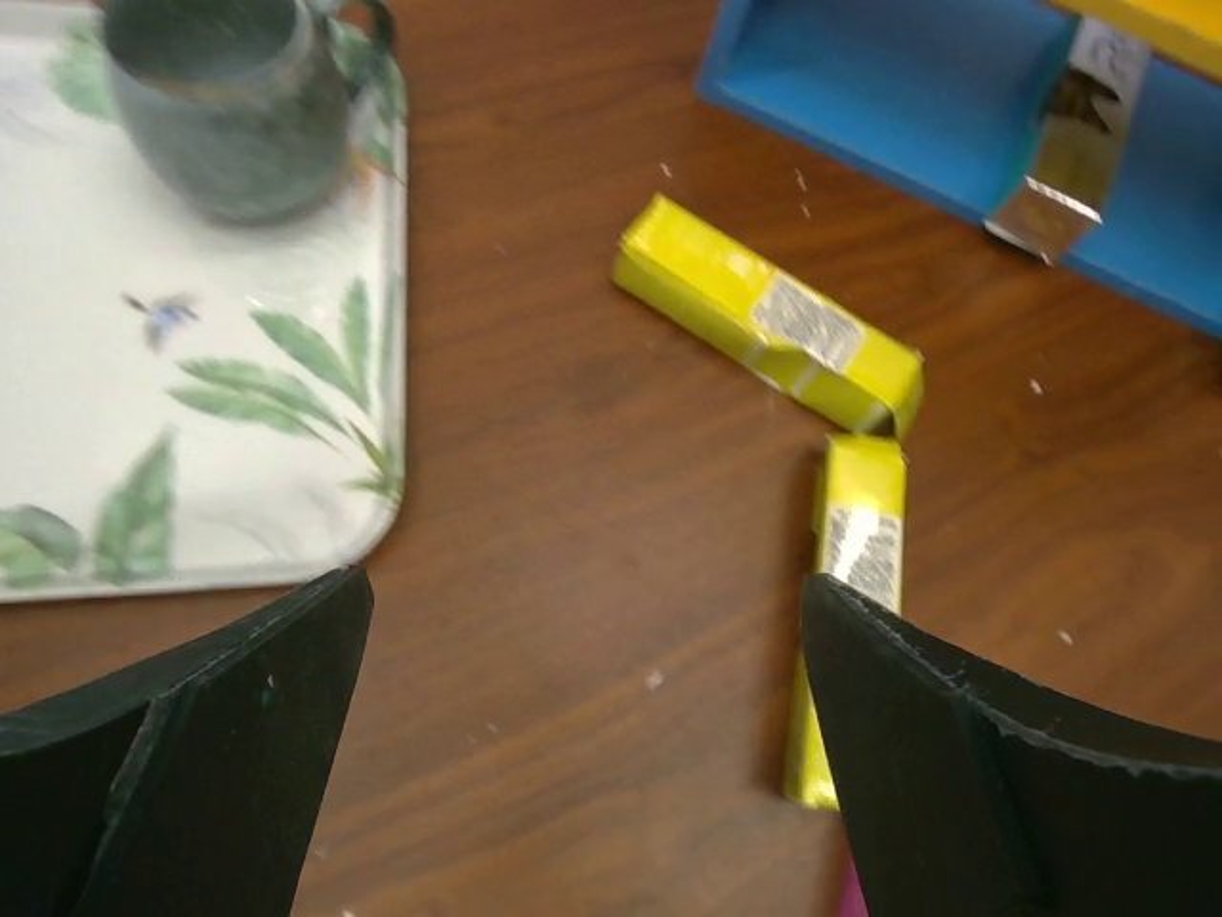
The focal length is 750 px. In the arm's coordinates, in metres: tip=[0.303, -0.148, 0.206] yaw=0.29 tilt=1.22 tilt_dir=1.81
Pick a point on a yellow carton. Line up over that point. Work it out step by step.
Yellow carton: pixel (762, 339)
Going straight down, the gripper lands at: (538, 678)
Offset right in the picture ≈ 0.101 m
Offset up in the picture ≈ 0.162 m
Picture right, in the arm's axes = (cos(yaw), sin(yaw)) = (cos(0.29), sin(0.29)) = (0.958, 0.286)
Picture up, in the arm's axes = (-sin(yaw), cos(yaw)) = (-0.286, 0.958)
Move = offset right × picture right + offset up × picture up = 0.101 × (0.958, 0.286) + 0.162 × (-0.286, 0.958) = (0.050, 0.184) m
Goal = tip + move = (0.303, -0.148) + (0.050, 0.184) = (0.353, 0.036) m
Distance to move = √(0.050² + 0.184²) = 0.191 m
Lined up already (within 0.02 m)? 0.191 ≥ 0.02, so no
